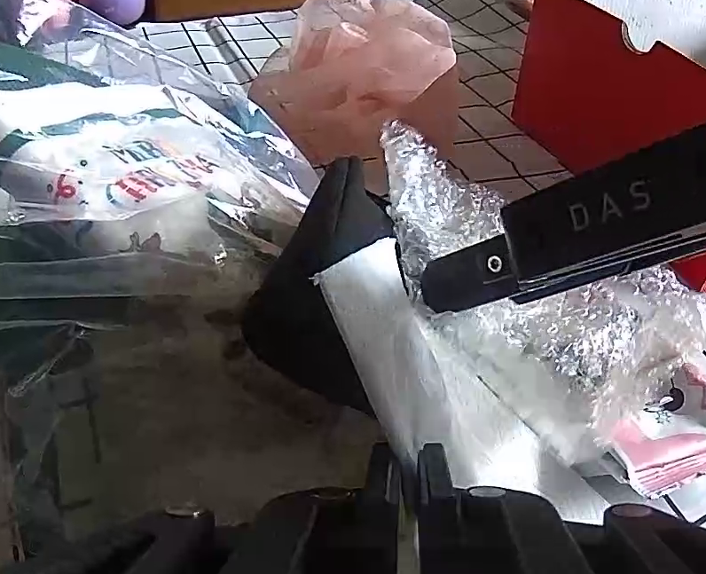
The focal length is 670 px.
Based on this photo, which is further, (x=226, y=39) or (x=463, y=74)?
(x=226, y=39)

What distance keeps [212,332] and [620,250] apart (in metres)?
0.112

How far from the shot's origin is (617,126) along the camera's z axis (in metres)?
0.348

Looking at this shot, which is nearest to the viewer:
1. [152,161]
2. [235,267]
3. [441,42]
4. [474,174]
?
[235,267]

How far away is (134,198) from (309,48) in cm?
20.2

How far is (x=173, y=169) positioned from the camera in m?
0.217

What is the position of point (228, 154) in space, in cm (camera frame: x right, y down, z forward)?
(-4.8, -5.1, 25.0)

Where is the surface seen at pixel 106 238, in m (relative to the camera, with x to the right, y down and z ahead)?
(-0.070, -0.014, 0.181)

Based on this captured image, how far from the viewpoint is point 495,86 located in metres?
0.489

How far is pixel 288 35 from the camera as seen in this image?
1.835 feet

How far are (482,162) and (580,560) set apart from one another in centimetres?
34.8

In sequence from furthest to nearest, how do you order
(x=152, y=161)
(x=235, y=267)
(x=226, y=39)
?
1. (x=226, y=39)
2. (x=152, y=161)
3. (x=235, y=267)

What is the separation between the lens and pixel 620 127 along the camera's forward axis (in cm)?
34.6

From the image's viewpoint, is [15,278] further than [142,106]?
No

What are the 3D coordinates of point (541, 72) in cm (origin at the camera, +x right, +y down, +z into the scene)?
(12.0, -14.0, 40.3)

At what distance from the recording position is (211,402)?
184mm

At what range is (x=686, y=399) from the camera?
0.748 ft

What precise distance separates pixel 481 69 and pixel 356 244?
1.267ft

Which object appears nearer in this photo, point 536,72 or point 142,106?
point 142,106

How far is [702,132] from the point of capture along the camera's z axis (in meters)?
0.113

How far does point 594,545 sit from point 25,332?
0.502 ft

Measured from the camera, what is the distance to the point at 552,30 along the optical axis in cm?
38.3

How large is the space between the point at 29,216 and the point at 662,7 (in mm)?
450
